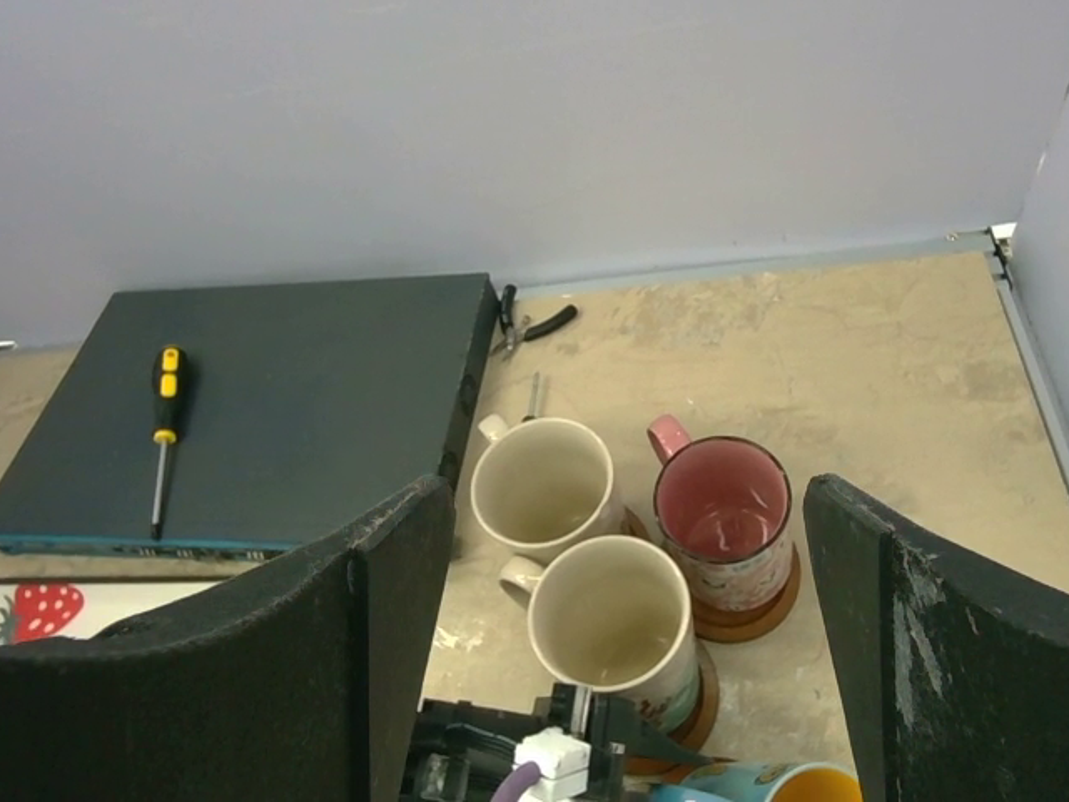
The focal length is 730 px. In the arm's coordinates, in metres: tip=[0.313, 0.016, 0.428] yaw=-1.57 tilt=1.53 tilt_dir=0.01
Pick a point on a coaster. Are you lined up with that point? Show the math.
Coaster: pixel (699, 722)
Spot straight below the gripper: (745, 800)
Error right in the picture ≈ -0.027 m
Error up in the picture ≈ 0.047 m
Picture right, in the arm's axes = (cos(yaw), sin(yaw)) = (cos(-1.57), sin(-1.57)) = (0.001, -1.000)
Picture up, in the arm's axes = (-sin(yaw), cos(yaw)) = (1.000, 0.001)
Move = error right × picture right + error up × picture up = -0.027 × (0.001, -1.000) + 0.047 × (1.000, 0.001) = (0.047, 0.027) m
Goal = tip + move = (0.313, 0.016) + (0.047, 0.027) = (0.360, 0.043) m
Length of the move = √(0.047² + 0.027²) = 0.054 m
Lined up (within 0.02 m)? 0.054 ≥ 0.02, so no
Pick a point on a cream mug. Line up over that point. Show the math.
Cream mug: pixel (610, 600)
Spot straight below the gripper: (745, 800)
Error right in the picture ≈ -0.070 m
Error up in the picture ≈ 0.099 m
Picture right, in the arm's axes = (cos(yaw), sin(yaw)) = (cos(-1.57), sin(-1.57)) = (0.001, -1.000)
Picture up, in the arm's axes = (-sin(yaw), cos(yaw)) = (1.000, 0.001)
Move = error right × picture right + error up × picture up = -0.070 × (0.001, -1.000) + 0.099 × (1.000, 0.001) = (0.099, 0.070) m
Goal = tip + move = (0.313, 0.016) + (0.099, 0.070) = (0.412, 0.086) m
Length of the move = √(0.099² + 0.070²) = 0.121 m
Lined up to begin with (within 0.02 m)? 0.121 ≥ 0.02, so no
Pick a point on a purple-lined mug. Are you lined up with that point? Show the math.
Purple-lined mug: pixel (724, 483)
Spot straight below the gripper: (745, 800)
Error right in the picture ≈ 0.007 m (measured parallel to the ground, though from here the point appears left of the landing spot)
Error up in the picture ≈ 0.177 m
Picture right, in the arm's axes = (cos(yaw), sin(yaw)) = (cos(-1.57), sin(-1.57)) = (0.001, -1.000)
Picture up, in the arm's axes = (-sin(yaw), cos(yaw)) = (1.000, 0.001)
Move = error right × picture right + error up × picture up = 0.007 × (0.001, -1.000) + 0.177 × (1.000, 0.001) = (0.177, -0.007) m
Goal = tip + move = (0.313, 0.016) + (0.177, -0.007) = (0.490, 0.009) m
Length of the move = √(0.177² + (-0.007)²) = 0.177 m
Lined up (within 0.02 m)? 0.177 ≥ 0.02, so no
